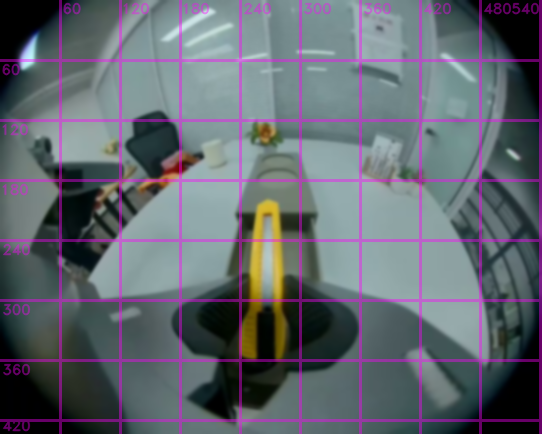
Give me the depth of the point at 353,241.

About 200 millimetres.

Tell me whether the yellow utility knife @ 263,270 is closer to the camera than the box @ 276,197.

Yes.

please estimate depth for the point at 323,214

About 249 millimetres.

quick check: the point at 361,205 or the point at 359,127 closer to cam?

The point at 361,205.

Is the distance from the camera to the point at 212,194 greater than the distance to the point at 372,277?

Yes.

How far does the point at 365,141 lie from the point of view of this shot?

About 701 millimetres.

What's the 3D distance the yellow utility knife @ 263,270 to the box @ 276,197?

About 120 millimetres.

